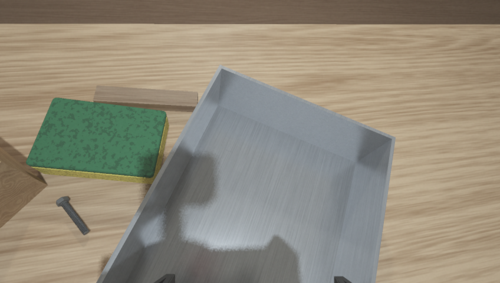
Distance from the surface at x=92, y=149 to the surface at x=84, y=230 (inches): 2.9
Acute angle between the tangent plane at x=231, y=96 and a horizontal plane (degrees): 90
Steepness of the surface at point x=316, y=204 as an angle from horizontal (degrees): 0
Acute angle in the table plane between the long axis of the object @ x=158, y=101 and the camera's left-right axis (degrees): 2
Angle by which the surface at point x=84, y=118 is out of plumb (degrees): 90
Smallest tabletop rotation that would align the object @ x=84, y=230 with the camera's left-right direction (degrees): 45
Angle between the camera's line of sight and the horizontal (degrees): 64
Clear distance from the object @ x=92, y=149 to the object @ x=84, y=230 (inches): 0.8
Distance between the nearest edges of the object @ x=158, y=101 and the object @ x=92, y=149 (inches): 0.4
